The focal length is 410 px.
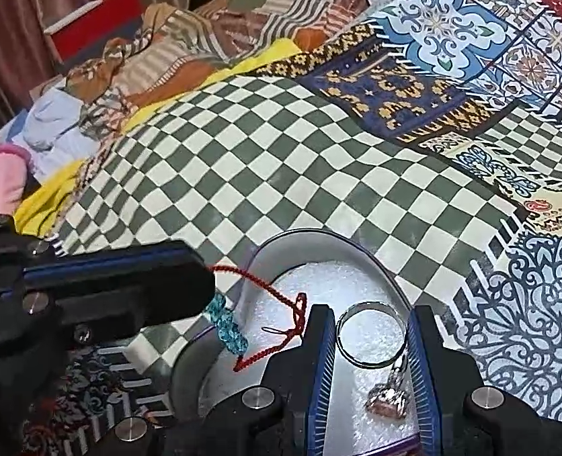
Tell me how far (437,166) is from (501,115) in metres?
0.134

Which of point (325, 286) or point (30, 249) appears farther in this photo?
point (325, 286)

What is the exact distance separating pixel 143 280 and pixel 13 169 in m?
0.655

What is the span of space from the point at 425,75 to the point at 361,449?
0.988 ft

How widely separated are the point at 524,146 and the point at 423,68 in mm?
122

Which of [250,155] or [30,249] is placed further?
[250,155]

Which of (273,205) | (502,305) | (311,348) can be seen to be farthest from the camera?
(273,205)

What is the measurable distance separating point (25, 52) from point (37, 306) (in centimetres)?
170.8

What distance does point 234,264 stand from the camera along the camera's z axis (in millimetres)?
209

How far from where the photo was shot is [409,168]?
8.26 inches

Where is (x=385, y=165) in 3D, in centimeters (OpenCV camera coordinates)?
(5.5, -3.4, 21.6)

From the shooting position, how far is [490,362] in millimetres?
151

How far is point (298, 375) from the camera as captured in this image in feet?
0.296

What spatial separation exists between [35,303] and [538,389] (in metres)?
0.177

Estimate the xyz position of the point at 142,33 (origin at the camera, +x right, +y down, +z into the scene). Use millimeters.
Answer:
(-344, -445, 868)

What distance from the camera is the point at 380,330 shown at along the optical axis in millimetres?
152

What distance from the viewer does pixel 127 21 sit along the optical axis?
1.015 metres

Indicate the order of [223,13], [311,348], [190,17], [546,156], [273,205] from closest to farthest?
[311,348]
[273,205]
[546,156]
[190,17]
[223,13]

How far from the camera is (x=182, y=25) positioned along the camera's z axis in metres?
0.824

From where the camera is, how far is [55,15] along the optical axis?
1322 millimetres

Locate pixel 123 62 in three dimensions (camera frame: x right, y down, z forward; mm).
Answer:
(-345, -336, 782)

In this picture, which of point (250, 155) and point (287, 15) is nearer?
point (250, 155)

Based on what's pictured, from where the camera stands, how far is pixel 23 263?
10.3 centimetres
